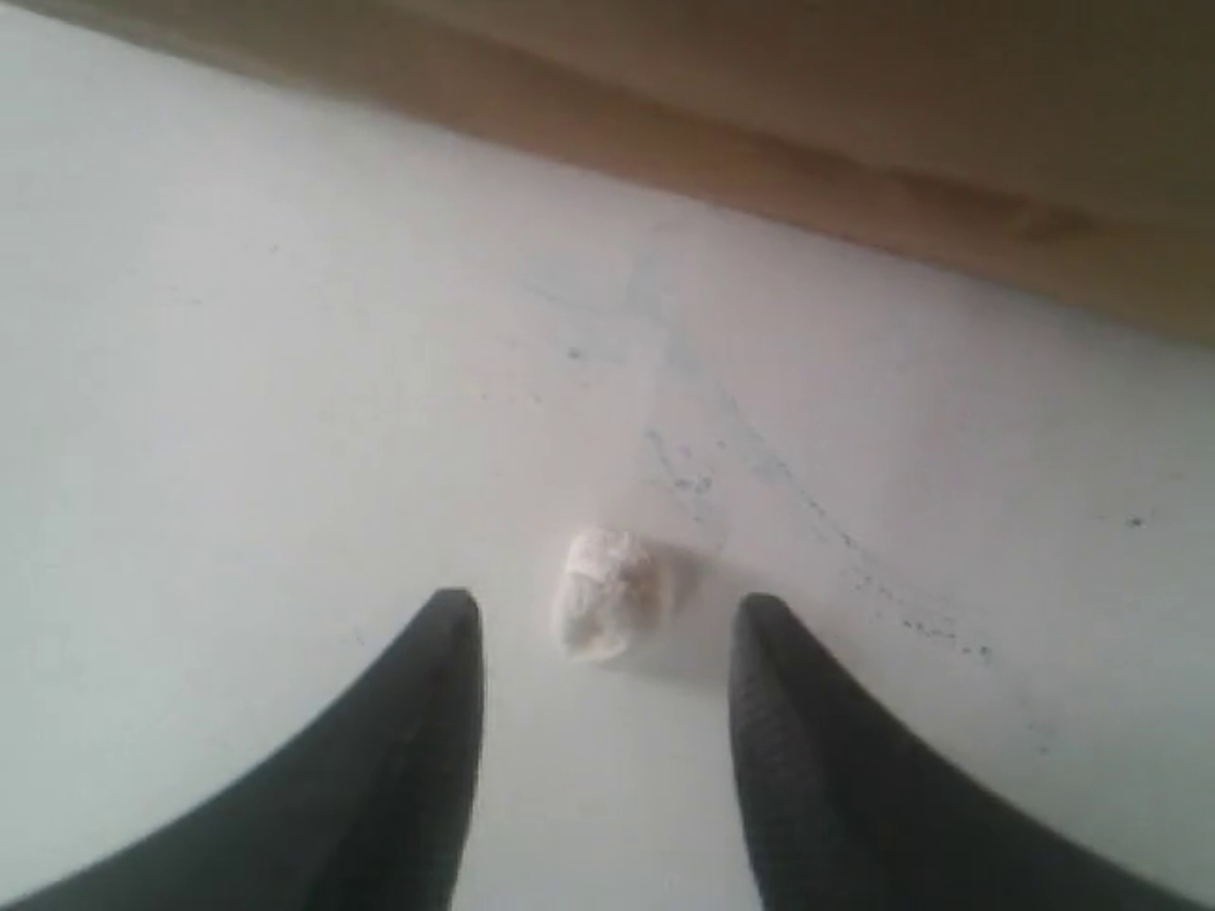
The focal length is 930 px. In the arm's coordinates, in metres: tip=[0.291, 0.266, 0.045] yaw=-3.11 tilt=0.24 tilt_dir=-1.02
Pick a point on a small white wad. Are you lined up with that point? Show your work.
Small white wad: pixel (608, 591)
Spot straight below the gripper: (623, 580)
Gap right in the picture ≈ -0.003 m
Gap up in the picture ≈ -0.002 m
Picture right, in the arm's axes = (cos(yaw), sin(yaw)) = (cos(-3.11), sin(-3.11)) = (-1.000, -0.032)
Picture up, in the arm's axes = (-sin(yaw), cos(yaw)) = (0.032, -1.000)
Move = gap right * picture right + gap up * picture up = -0.003 * (-1.000, -0.032) + (-0.002) * (0.032, -1.000) = (0.003, 0.002) m
New position = tip + move = (0.291, 0.266) + (0.003, 0.002) = (0.294, 0.268) m
Length of the move = sqrt(0.003^2 + 0.002^2) = 0.004 m
Lined up (within 0.02 m)? 0.004 < 0.02, so yes
